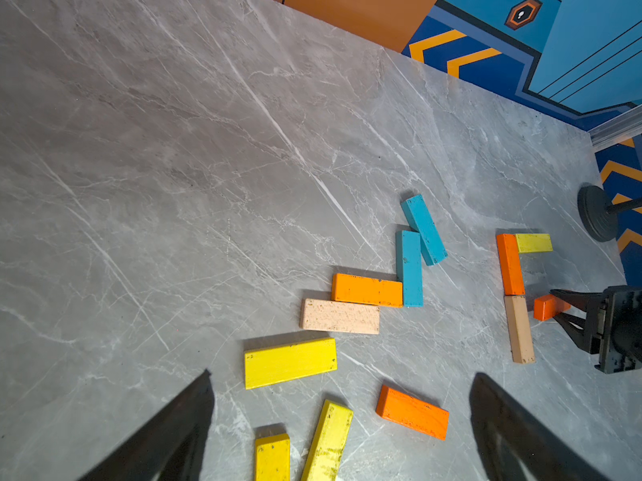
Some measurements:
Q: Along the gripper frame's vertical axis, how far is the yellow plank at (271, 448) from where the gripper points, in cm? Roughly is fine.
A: down 17 cm
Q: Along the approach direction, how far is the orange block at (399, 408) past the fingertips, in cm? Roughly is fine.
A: 12 cm
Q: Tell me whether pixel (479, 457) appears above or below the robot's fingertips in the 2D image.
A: below
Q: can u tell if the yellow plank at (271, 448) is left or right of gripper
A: left
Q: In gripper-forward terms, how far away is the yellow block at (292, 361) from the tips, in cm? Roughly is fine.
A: 12 cm
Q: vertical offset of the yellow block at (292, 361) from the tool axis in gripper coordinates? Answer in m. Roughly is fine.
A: down 0.13 m
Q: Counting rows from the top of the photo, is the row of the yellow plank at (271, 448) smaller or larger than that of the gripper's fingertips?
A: larger
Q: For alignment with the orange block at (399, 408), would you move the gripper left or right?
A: right
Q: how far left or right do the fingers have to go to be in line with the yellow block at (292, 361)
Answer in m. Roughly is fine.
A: left 0.05 m
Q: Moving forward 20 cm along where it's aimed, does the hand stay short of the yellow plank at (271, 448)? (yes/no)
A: no
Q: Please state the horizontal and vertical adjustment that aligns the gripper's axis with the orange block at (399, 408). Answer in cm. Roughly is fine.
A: right 6 cm; down 20 cm
